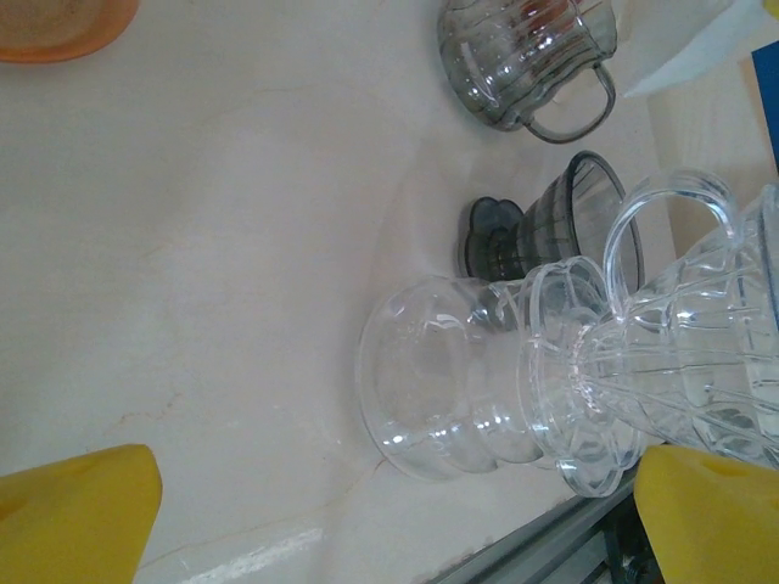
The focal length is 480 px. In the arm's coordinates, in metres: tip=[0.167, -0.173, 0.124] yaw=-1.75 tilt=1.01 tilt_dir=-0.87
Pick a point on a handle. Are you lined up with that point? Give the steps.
Handle: at (696, 185)
Going straight down, the gripper lands at: (172, 449)
Gap right in the picture: about 0.073 m
Gap up in the picture: about 0.070 m
Picture right, in the arm's axes = (cos(yaw), sin(yaw)) = (cos(-1.75), sin(-1.75)) = (-0.178, -0.984)
Picture up, in the arm's axes = (-sin(yaw), cos(yaw)) = (0.984, -0.178)
Move = gap right * picture right + gap up * picture up = 0.073 * (-0.178, -0.984) + 0.070 * (0.984, -0.178) = (0.056, -0.084) m
Target = tip + move = (0.167, -0.173) + (0.056, -0.084) = (0.223, -0.257) m
Distance to move = sqrt(0.056^2 + (-0.084)^2) = 0.101 m
Lined up (within 0.02 m)? 0.101 >= 0.02, so no
